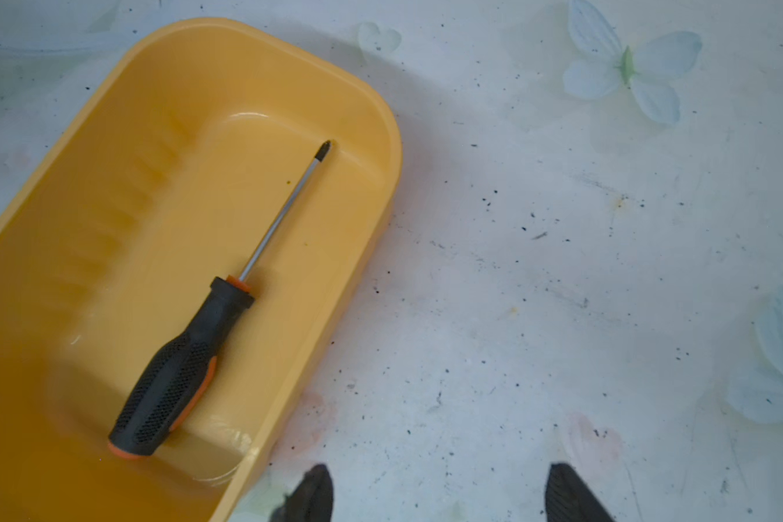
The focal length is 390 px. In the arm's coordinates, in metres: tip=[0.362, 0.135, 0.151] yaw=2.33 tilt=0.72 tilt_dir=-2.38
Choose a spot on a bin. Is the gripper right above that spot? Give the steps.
Bin: at (42, 268)
Going straight down, the gripper lands at: (436, 414)
Gap right in the image ≈ -0.207 m
Gap up in the image ≈ 0.074 m
Image right, in the arm's axes = (cos(yaw), sin(yaw)) = (cos(2.33), sin(2.33)) = (-0.688, 0.725)
Image up, in the arm's axes = (-sin(yaw), cos(yaw)) = (-0.725, -0.688)
Move = gap right × image right + gap up × image up = -0.207 × (-0.688, 0.725) + 0.074 × (-0.725, -0.688) = (0.089, -0.201) m
Target = tip + move = (0.362, 0.135) + (0.089, -0.201) = (0.451, -0.066) m
Distance to move = √(0.089² + (-0.201)²) = 0.220 m
Lined up (within 0.02 m)? 0.220 ≥ 0.02, so no
